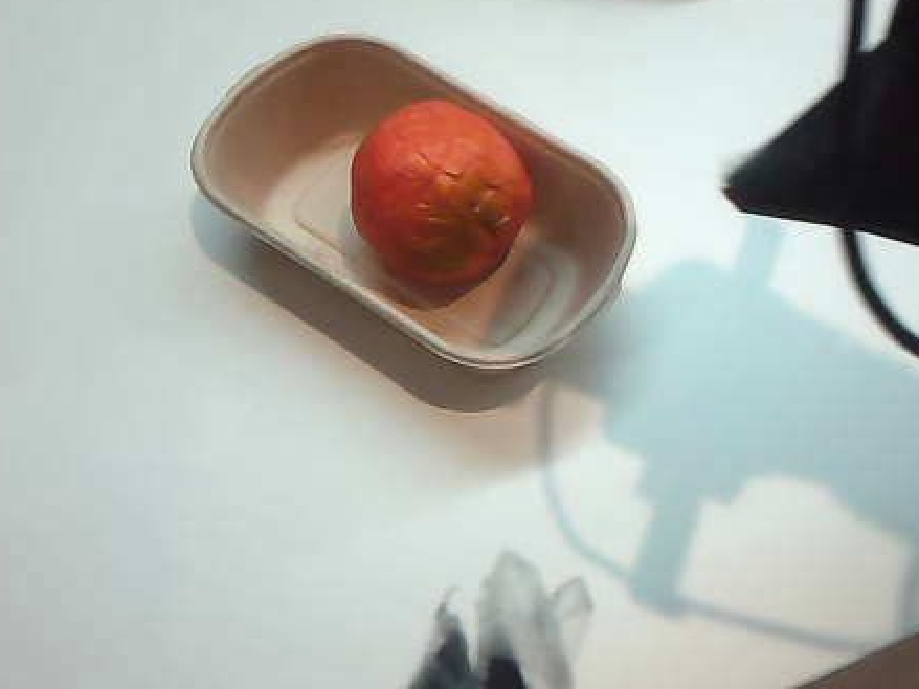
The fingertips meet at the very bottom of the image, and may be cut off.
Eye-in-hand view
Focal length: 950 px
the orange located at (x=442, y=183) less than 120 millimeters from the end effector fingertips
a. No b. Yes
a.
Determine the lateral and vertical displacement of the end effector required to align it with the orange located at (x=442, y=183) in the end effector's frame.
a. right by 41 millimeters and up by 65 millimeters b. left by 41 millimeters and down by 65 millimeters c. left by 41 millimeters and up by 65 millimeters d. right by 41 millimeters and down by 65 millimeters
b.
